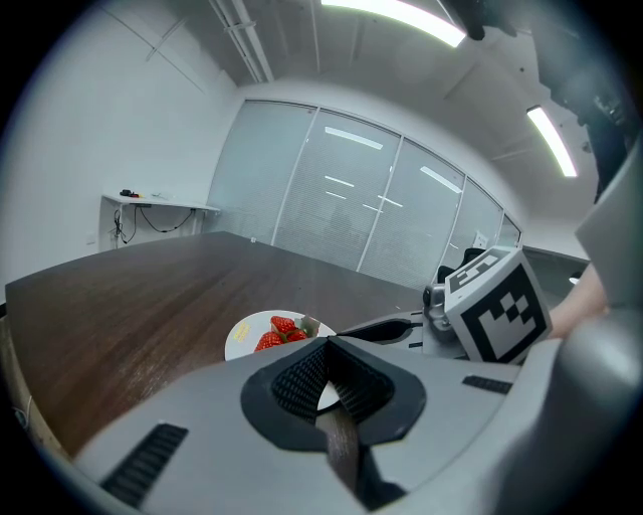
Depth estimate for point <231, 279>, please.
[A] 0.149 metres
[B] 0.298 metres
[B]

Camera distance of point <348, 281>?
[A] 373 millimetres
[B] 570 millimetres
[B]

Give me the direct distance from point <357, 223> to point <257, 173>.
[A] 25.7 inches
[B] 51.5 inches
[B]

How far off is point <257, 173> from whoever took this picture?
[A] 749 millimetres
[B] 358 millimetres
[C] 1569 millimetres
[C]

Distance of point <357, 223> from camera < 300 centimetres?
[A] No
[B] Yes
[B]

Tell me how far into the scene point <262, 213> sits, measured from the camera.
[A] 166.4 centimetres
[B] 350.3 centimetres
[A]

